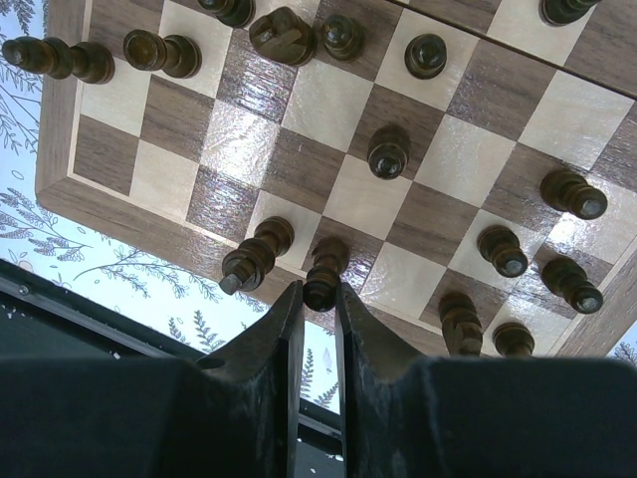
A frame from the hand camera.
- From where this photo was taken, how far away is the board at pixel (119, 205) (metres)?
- 0.194 metres
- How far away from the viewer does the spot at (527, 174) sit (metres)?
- 0.157 metres
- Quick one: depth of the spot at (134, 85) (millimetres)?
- 171 millimetres
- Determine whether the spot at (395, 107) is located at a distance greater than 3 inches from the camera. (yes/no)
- yes
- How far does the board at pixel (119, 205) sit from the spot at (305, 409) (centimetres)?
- 16.8 centimetres
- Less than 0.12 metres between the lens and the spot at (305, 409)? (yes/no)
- no
